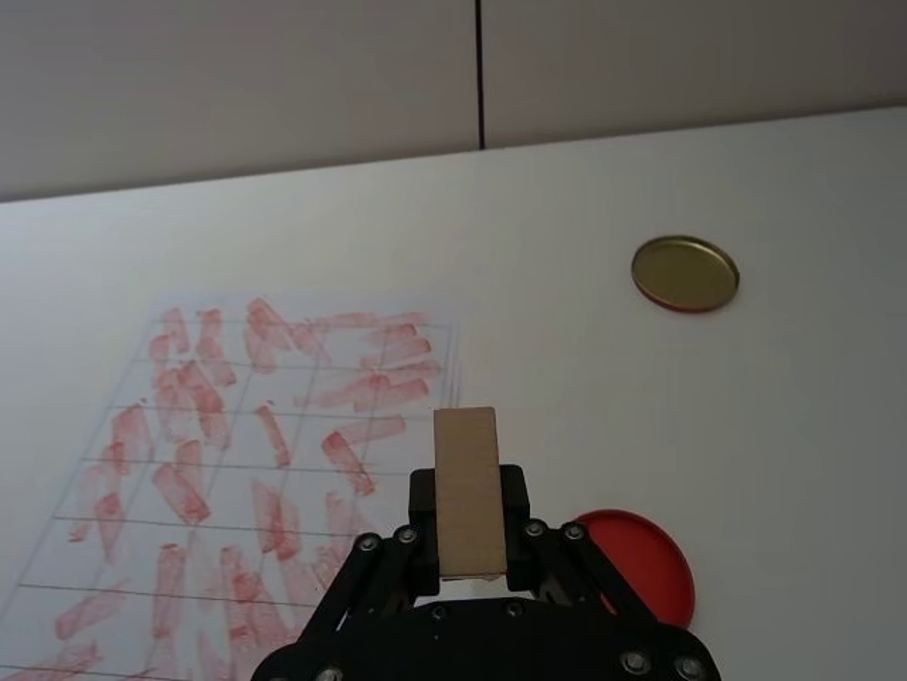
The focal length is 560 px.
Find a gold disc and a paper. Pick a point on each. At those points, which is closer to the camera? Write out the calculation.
Gold disc: pixel (682, 273), depth ≈ 35.0 cm
Paper: pixel (262, 436), depth ≈ 30.2 cm
Comparison: 30.2 < 35.0
Answer: paper
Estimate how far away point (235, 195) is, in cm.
43.2
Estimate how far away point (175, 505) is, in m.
0.281
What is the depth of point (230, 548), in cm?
26.7
